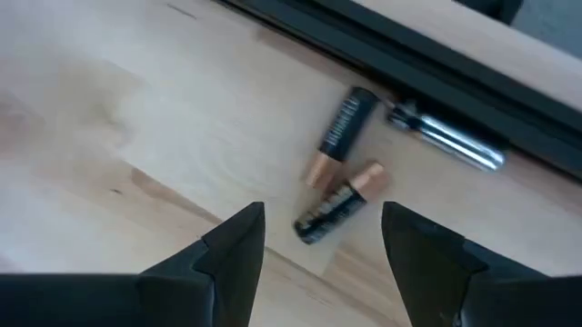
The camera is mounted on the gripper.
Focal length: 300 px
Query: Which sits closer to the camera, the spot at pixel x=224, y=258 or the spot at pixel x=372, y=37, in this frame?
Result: The spot at pixel x=224, y=258 is closest.
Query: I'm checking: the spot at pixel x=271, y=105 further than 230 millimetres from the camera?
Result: no
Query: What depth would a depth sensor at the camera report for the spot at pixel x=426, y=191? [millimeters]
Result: The depth is 132 millimetres.
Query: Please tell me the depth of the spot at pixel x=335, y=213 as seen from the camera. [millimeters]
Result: Around 132 millimetres.
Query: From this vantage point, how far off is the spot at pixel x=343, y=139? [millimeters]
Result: Estimated at 127 millimetres.
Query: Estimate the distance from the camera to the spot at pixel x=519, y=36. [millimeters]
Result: 119 millimetres from the camera.
